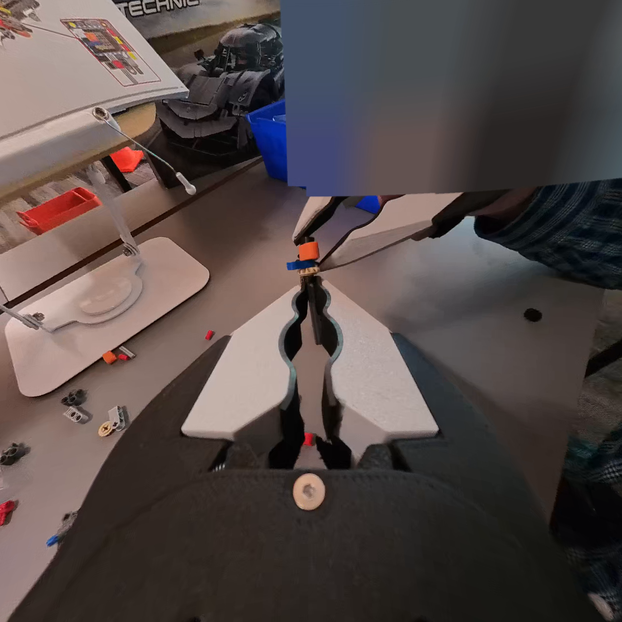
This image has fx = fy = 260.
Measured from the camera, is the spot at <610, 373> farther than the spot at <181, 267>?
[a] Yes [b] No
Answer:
a
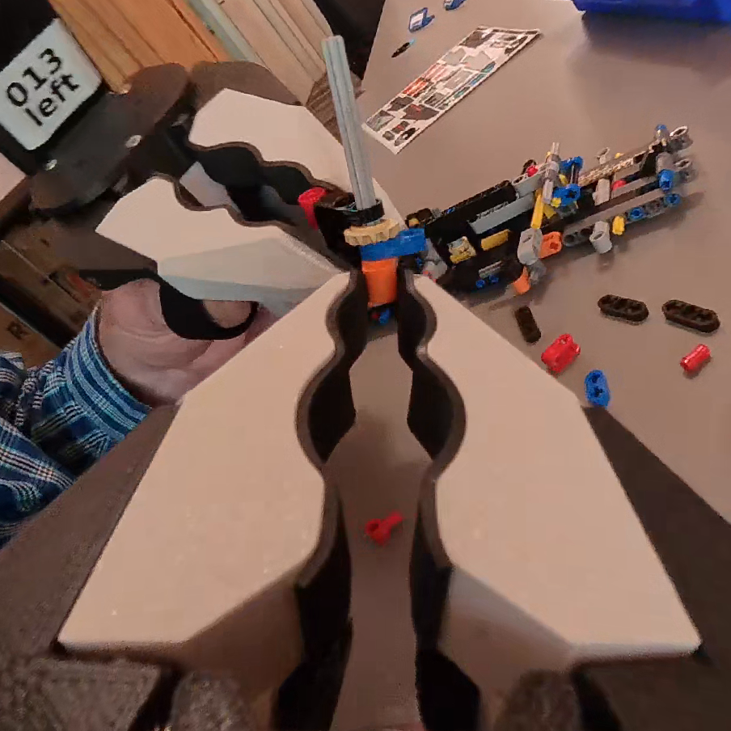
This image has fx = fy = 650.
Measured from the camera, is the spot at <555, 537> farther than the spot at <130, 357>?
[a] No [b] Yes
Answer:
a
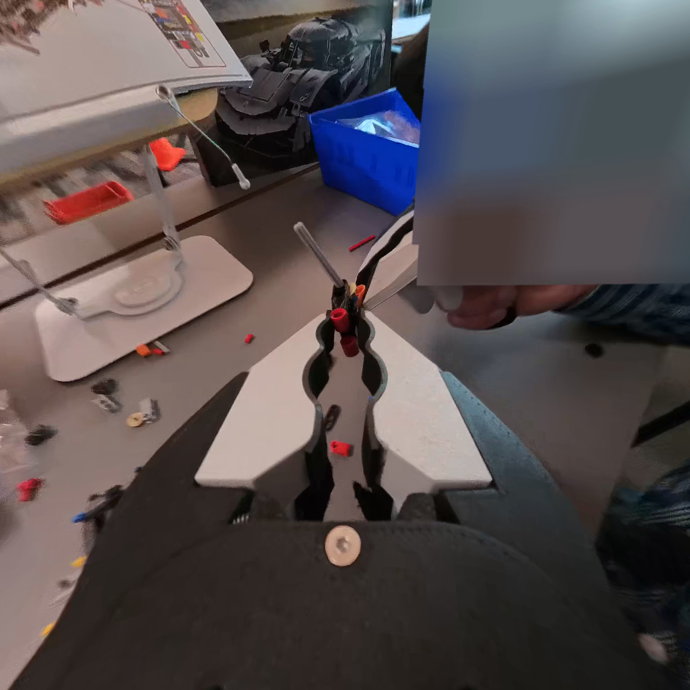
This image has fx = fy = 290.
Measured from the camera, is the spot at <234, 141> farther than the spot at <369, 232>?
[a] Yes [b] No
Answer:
a
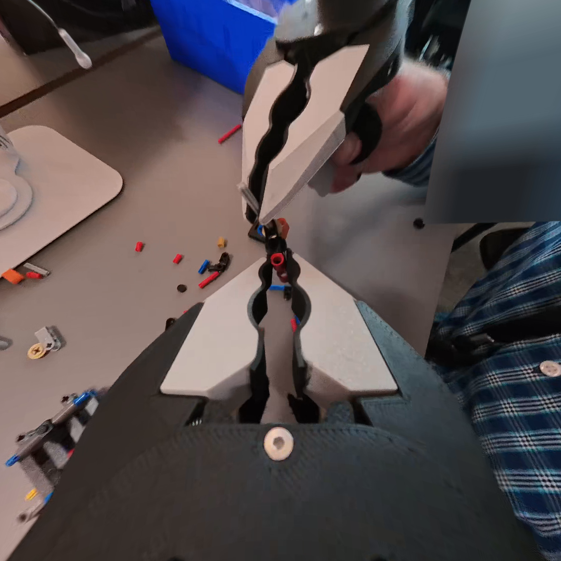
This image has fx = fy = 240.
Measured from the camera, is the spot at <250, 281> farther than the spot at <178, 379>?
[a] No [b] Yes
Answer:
b
